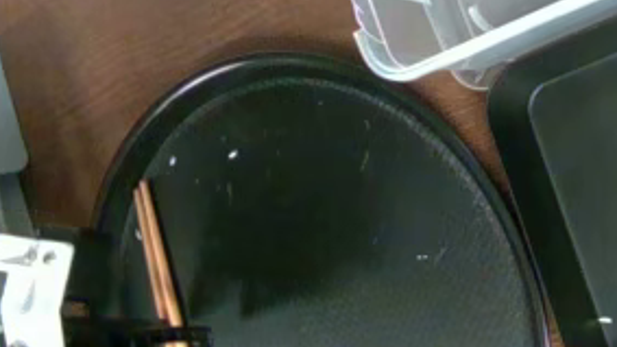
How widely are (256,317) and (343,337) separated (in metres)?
0.071

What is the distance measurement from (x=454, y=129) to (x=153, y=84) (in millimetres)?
247

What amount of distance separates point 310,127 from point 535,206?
15.6 cm

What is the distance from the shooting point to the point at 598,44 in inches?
13.59

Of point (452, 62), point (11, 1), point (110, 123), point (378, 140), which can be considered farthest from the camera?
point (11, 1)

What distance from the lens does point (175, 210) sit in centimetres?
53.3

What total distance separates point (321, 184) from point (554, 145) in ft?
0.504

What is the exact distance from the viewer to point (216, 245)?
51.2cm

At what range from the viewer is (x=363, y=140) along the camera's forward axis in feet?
1.434

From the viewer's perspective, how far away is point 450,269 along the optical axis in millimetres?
408

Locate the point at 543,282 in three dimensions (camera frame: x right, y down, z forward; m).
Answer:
(0.126, 0.058, 0.363)

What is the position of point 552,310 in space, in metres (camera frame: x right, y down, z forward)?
(0.130, 0.073, 0.360)

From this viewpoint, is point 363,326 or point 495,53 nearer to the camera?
point 495,53

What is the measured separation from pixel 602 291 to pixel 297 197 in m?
0.202

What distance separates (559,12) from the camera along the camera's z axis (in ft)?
0.891

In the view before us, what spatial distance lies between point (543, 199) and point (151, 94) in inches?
12.03

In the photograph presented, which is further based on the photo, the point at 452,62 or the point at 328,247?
the point at 328,247

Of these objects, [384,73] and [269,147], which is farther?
[269,147]

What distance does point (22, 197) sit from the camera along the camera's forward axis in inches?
24.81

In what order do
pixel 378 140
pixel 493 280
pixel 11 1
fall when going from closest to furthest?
pixel 493 280 < pixel 378 140 < pixel 11 1

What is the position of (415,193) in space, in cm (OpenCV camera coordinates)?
(6.4, 1.2, 41.9)

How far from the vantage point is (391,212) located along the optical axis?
1.406 feet

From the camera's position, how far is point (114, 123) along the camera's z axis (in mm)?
571
